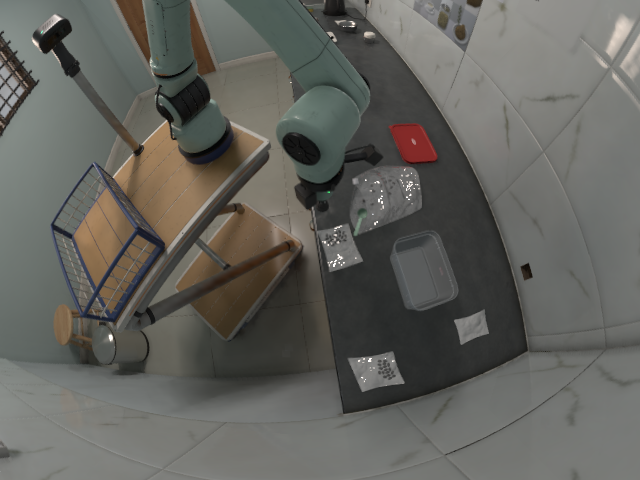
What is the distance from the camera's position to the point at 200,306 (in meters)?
1.311

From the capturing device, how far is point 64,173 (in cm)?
128.9

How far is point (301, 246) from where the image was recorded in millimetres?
1422

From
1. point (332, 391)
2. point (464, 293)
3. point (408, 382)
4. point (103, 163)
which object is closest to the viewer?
point (408, 382)

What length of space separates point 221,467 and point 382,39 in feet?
6.110

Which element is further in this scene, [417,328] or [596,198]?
[417,328]

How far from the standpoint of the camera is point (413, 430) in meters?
0.346

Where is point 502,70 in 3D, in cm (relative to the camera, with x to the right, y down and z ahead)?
(51.8, -48.1, 45.0)

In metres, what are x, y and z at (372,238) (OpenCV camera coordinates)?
(0.145, -0.004, 0.675)

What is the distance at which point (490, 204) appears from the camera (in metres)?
0.692

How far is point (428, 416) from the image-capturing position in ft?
1.271

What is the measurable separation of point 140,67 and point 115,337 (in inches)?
119.07

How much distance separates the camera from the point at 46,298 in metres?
1.012

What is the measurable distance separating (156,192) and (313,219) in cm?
47.9

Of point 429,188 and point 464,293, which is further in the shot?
point 429,188

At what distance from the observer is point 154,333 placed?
1.384 m

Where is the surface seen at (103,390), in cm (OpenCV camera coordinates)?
(-95.7, 66.5, 65.0)

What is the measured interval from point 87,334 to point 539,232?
9.415 ft

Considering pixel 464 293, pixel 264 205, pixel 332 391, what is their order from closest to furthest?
pixel 464 293
pixel 332 391
pixel 264 205

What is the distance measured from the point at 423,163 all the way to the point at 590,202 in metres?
0.546

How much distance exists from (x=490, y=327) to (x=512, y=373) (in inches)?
6.34

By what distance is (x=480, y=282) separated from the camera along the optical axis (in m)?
0.613

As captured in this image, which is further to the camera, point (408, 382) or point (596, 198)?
point (408, 382)
